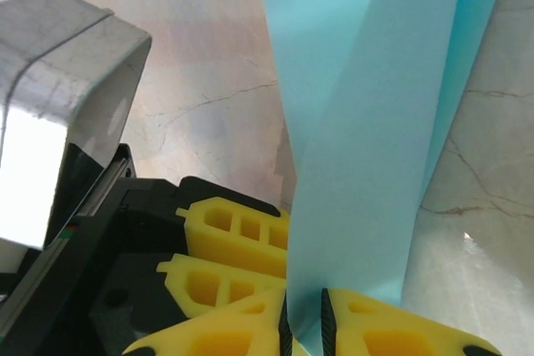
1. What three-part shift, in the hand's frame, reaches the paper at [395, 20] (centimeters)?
right by 1.7cm, up by 6.5cm and forward by 1.3cm
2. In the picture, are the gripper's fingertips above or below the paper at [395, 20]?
below
